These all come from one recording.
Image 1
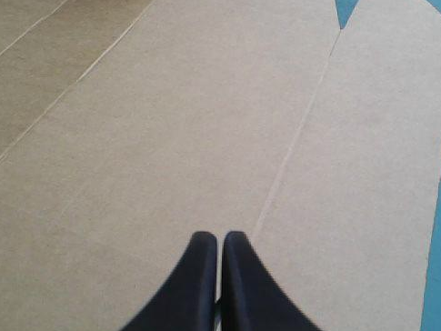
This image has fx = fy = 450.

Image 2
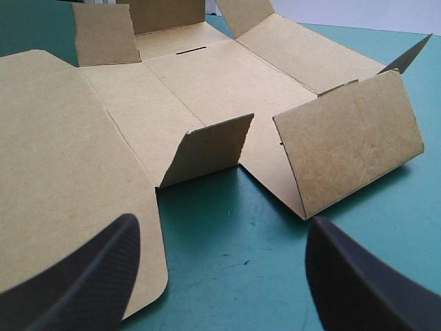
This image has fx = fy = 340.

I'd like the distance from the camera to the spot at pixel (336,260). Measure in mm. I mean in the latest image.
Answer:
94 millimeters
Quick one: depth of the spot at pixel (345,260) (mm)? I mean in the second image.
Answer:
89 millimeters
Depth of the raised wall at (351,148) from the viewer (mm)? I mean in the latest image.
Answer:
334 millimeters
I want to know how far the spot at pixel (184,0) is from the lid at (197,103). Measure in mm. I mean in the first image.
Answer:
150 millimeters
